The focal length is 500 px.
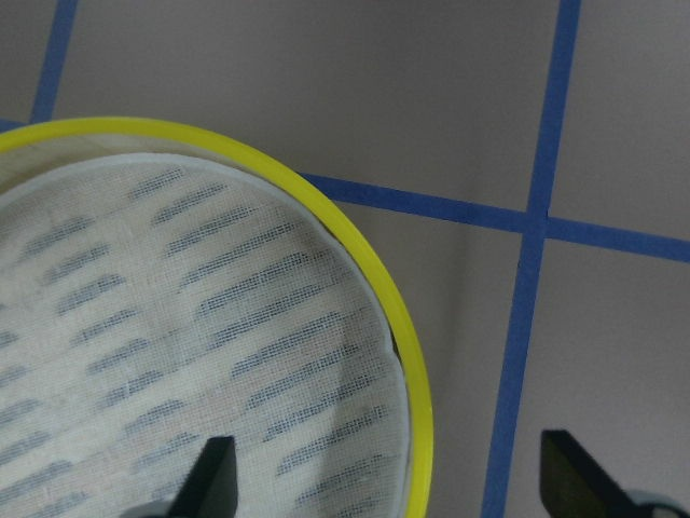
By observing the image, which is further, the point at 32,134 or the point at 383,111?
the point at 383,111

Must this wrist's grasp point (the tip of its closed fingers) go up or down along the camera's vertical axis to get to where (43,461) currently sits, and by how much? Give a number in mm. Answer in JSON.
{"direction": "down", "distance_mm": 22}

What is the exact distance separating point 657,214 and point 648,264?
0.023 meters

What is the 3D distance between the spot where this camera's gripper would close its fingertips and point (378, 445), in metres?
0.037

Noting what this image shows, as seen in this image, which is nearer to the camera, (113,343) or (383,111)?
(113,343)

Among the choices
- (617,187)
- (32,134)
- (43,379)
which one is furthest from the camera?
(617,187)

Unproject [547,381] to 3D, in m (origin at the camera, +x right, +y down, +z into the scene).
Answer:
(0.086, 0.055, 0.219)

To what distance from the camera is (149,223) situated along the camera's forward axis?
205mm

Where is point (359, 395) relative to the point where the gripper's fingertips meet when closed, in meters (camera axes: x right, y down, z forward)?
(-0.008, -0.005, 0.038)

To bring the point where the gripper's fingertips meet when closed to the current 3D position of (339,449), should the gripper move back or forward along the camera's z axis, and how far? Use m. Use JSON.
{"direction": "forward", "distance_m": 0.037}

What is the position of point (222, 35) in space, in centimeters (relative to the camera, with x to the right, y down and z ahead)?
(-6.1, -10.4, 23.4)

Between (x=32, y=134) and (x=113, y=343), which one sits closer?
(x=32, y=134)

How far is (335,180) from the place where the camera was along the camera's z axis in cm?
22.8

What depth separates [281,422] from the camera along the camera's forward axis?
19.9 centimetres

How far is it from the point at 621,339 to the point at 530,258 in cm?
5.3

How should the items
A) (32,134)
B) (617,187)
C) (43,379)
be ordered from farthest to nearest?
(617,187) > (43,379) > (32,134)

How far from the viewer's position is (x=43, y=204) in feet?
0.669

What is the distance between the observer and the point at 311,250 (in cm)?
20.3

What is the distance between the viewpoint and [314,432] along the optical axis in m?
0.198

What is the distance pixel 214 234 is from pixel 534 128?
15.0 cm

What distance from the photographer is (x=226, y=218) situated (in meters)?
0.205

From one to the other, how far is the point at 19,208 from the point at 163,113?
7.3 cm

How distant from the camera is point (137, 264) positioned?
0.205 meters

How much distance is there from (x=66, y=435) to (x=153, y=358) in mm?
46

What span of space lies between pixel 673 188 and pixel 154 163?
0.226 meters

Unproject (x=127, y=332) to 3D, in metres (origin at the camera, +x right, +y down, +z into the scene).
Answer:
(-0.091, 0.031, 0.203)

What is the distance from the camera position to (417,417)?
16.1 cm
